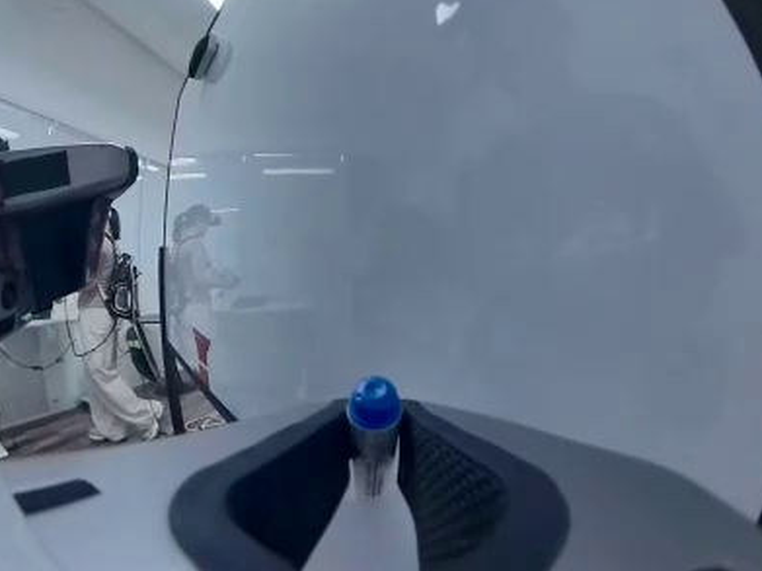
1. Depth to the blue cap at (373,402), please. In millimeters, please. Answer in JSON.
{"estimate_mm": 93}
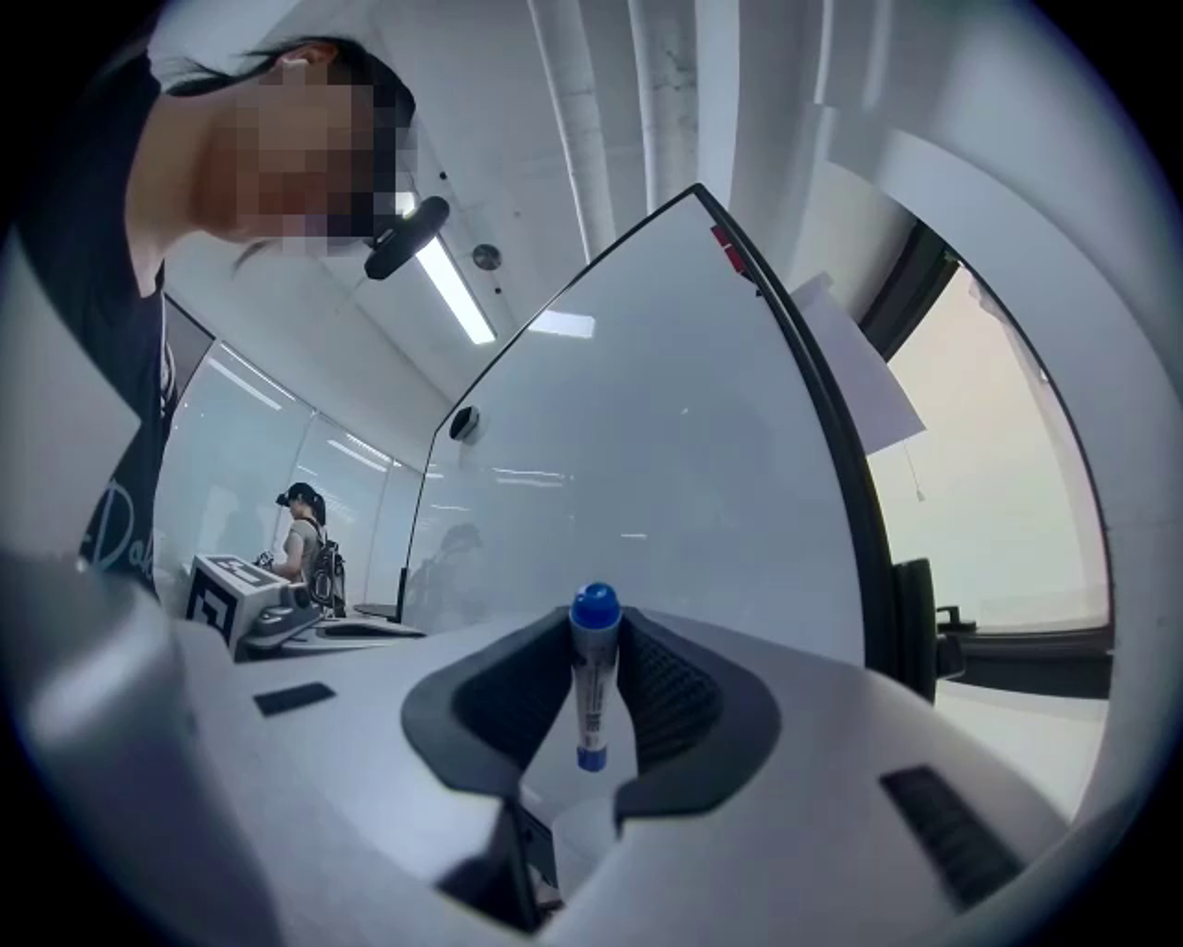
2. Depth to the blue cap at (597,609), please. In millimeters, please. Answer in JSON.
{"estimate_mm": 93}
